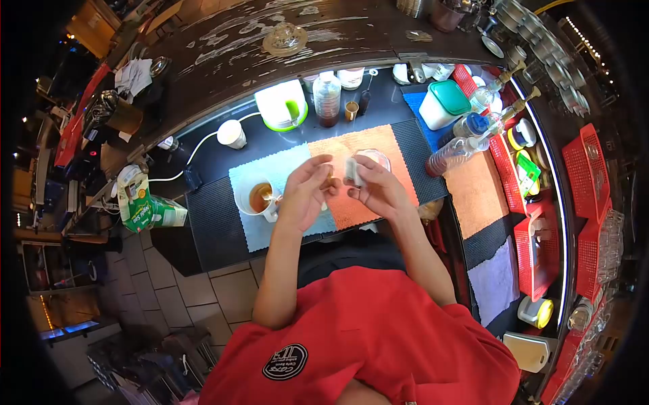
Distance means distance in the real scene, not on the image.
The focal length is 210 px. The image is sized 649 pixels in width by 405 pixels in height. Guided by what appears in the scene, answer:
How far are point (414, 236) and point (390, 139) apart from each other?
0.41 m

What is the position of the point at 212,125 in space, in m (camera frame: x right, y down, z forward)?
(-0.514, -0.348, 0.754)

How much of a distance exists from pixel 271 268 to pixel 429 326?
0.28 metres

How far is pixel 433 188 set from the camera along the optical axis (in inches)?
25.43

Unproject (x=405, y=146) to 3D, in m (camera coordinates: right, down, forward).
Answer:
(0.256, -0.201, 0.660)

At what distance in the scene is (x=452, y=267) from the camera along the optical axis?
86.7 cm

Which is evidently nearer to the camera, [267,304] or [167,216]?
[267,304]

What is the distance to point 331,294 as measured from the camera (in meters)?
0.34

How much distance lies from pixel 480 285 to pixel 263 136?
1007mm

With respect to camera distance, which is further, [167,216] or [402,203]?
[167,216]

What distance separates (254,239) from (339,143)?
41.0cm

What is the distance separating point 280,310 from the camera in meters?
0.34

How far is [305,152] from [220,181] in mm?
314

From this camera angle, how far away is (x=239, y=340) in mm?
275

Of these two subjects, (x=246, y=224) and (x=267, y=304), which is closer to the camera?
(x=267, y=304)

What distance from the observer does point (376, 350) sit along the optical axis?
19.8 cm

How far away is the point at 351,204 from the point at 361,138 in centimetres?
22.0

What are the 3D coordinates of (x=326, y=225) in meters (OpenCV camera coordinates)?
(-0.011, 0.064, 0.622)

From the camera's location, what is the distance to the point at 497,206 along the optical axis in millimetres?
638

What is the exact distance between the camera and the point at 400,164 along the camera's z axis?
64.6 centimetres

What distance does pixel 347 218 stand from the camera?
62.4cm
